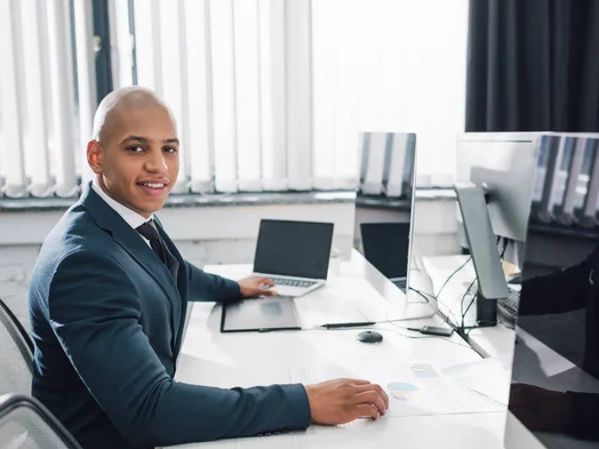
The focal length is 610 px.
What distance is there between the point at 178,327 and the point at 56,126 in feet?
5.46

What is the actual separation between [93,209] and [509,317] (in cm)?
108

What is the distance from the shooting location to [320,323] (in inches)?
64.7

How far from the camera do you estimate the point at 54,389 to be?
1.20 m

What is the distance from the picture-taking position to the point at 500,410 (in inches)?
44.2

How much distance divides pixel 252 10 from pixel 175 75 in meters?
0.44

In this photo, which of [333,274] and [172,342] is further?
[333,274]

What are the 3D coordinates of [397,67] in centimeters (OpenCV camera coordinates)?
(44, -70, 274)

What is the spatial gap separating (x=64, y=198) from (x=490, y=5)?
6.71ft

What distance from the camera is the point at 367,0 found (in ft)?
8.81

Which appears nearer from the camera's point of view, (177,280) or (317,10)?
(177,280)

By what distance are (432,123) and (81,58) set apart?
1590 millimetres

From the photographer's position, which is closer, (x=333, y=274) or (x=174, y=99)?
(x=333, y=274)

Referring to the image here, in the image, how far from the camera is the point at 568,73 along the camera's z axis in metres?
2.80

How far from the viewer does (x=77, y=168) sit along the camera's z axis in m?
2.69

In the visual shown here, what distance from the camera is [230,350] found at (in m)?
1.45

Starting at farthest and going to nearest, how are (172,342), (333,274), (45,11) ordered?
(45,11) → (333,274) → (172,342)

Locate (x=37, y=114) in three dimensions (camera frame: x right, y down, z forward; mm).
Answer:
(-1137, -476, 2616)

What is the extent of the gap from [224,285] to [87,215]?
674mm

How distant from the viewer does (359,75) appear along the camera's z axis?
2728 mm

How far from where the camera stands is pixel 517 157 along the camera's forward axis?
1463 mm

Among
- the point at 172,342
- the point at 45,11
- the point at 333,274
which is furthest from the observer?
the point at 45,11

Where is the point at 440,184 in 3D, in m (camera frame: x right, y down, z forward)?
(0.65, -0.18, 2.83)
